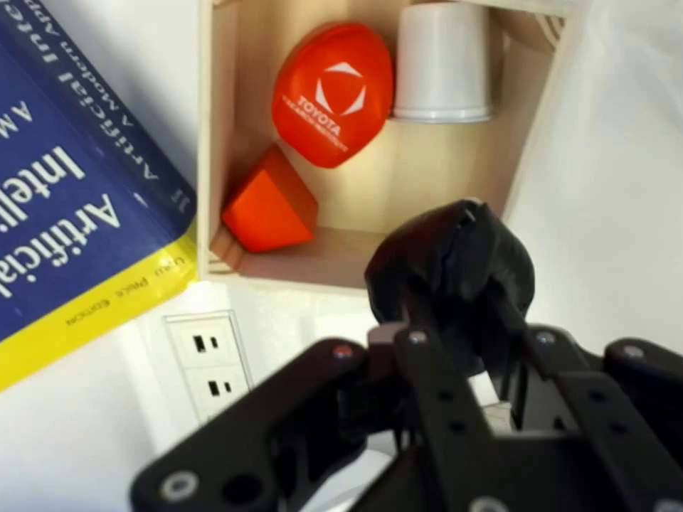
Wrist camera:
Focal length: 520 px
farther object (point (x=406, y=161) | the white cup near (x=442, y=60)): point (x=406, y=161)
